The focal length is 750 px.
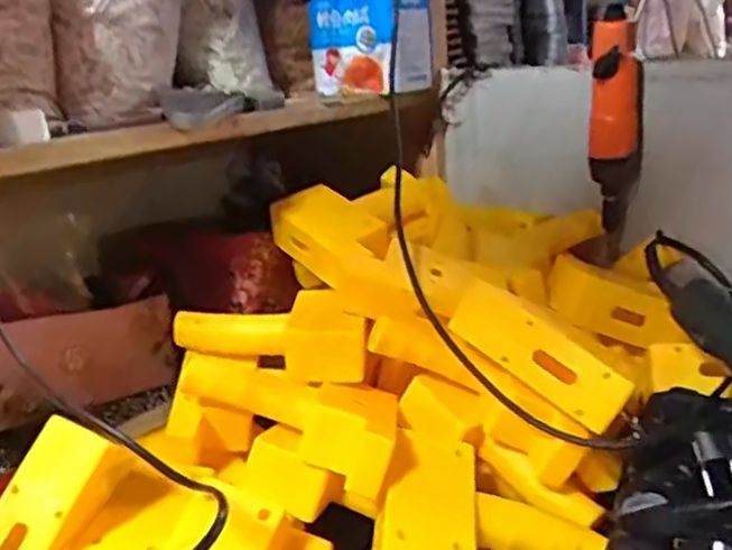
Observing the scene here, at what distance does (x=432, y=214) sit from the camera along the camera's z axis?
74.0cm

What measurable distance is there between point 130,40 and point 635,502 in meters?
0.553

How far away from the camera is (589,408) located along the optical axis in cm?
50.7

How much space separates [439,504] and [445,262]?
0.203m

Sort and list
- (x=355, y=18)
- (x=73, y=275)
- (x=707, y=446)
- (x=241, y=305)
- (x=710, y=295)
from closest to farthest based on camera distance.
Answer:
(x=707, y=446) → (x=710, y=295) → (x=73, y=275) → (x=241, y=305) → (x=355, y=18)

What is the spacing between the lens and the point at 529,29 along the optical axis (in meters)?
1.636

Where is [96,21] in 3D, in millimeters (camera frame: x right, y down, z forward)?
(-234, -220, 651)

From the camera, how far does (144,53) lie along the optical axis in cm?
67.8

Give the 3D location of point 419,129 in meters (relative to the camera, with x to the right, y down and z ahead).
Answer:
(0.063, -0.169, 0.869)

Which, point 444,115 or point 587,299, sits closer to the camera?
point 587,299

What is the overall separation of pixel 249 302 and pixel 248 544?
0.312m

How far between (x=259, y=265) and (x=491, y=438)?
0.300 meters

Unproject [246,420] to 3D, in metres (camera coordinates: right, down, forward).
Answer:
(-0.093, 0.113, 0.582)

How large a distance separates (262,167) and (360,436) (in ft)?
1.971

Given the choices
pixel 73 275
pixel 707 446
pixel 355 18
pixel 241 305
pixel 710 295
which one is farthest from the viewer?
pixel 355 18

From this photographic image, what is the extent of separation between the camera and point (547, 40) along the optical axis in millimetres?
1581

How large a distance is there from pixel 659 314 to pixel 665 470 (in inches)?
5.81

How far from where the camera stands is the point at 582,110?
2.680 ft

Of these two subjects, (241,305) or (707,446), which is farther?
(241,305)

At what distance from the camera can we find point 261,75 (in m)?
0.801

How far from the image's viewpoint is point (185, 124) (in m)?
0.564

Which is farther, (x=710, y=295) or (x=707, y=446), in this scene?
(x=710, y=295)

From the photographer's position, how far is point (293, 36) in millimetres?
907
